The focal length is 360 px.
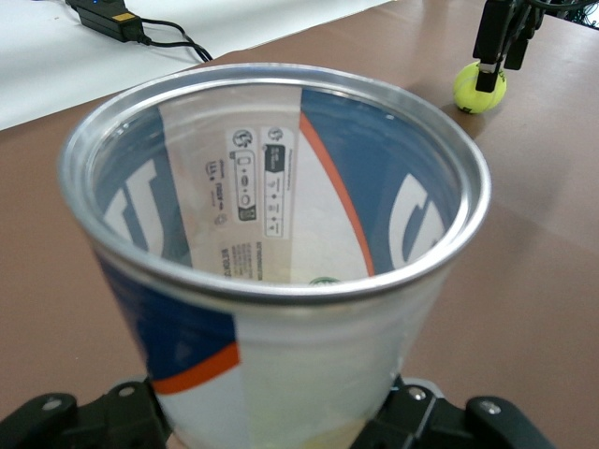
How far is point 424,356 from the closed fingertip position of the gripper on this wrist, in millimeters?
141

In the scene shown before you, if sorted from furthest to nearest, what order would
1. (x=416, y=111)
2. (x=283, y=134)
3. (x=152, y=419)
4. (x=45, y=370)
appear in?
(x=45, y=370) > (x=283, y=134) > (x=416, y=111) > (x=152, y=419)

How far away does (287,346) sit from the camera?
0.070m

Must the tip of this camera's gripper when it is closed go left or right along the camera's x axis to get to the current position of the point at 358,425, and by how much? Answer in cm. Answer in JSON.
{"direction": "right", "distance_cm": 2.7}

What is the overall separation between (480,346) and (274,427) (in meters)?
0.230

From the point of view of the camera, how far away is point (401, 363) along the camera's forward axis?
11.0cm

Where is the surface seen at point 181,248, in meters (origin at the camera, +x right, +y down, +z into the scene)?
(-0.048, 0.008, 0.142)

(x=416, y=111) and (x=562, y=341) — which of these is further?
(x=562, y=341)

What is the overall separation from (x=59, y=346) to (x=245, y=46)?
531mm

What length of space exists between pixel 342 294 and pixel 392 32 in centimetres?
75.2

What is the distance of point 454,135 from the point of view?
0.109 m

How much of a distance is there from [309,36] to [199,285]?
0.676m

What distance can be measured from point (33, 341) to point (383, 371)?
25.6cm

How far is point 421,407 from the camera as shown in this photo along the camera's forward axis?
0.104 meters

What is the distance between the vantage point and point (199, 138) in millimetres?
129

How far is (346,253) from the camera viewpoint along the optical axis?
15.7cm

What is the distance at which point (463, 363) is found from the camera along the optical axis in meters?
0.260

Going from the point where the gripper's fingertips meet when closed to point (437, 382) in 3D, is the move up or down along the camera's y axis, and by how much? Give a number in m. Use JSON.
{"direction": "down", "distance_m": 0.044}

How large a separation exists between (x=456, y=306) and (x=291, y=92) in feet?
0.765

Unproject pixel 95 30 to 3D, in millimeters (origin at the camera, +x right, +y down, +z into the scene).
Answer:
(-344, -330, 598)

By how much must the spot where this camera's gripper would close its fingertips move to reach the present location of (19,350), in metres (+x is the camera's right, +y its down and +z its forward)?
(-0.178, 0.019, 0.075)

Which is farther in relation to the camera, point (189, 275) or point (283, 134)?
point (283, 134)

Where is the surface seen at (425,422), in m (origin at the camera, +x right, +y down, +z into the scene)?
(0.033, 0.052, 0.097)

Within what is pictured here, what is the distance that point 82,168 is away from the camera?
93 millimetres

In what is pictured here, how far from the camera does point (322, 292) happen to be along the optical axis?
63 mm

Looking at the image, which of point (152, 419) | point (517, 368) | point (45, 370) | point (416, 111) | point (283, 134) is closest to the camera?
point (152, 419)

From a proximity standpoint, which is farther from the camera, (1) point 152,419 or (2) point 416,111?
(2) point 416,111
